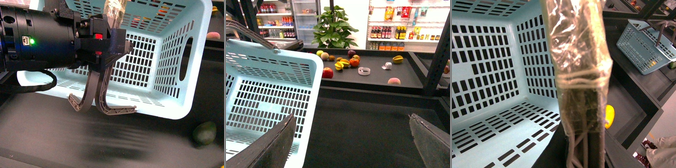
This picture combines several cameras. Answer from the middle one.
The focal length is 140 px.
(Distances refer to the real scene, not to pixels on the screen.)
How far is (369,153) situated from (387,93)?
359 mm

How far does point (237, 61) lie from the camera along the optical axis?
1.444 ft

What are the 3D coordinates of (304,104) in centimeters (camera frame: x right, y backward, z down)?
(-13.5, -55.4, 7.3)

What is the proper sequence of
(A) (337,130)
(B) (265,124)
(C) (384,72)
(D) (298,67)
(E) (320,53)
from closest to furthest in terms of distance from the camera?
1. (D) (298,67)
2. (B) (265,124)
3. (A) (337,130)
4. (C) (384,72)
5. (E) (320,53)

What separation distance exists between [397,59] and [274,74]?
112.4 centimetres

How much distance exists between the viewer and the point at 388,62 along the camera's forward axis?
1193 mm

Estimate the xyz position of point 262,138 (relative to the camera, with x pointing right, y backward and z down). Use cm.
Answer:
(-4.1, -7.4, 2.9)

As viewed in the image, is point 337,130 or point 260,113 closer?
point 260,113

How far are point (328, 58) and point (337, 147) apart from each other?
1.005 meters

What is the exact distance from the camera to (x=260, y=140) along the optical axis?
7.2 cm

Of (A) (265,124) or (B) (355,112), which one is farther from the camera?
(B) (355,112)

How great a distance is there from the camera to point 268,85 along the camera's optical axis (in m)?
0.550

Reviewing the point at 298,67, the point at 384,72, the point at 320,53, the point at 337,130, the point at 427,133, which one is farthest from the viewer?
the point at 320,53

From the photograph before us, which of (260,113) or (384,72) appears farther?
(384,72)

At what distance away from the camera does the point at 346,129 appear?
65.0 cm

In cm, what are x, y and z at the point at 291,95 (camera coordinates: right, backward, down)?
(-18.6, -55.1, 3.8)

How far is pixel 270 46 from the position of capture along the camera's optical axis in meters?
0.346

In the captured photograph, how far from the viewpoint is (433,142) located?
0.078m

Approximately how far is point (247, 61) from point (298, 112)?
0.823ft

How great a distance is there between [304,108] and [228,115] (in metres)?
0.270

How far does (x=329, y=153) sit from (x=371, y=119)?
10.61 inches

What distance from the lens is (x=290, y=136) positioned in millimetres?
90

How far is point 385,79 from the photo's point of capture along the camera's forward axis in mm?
1056
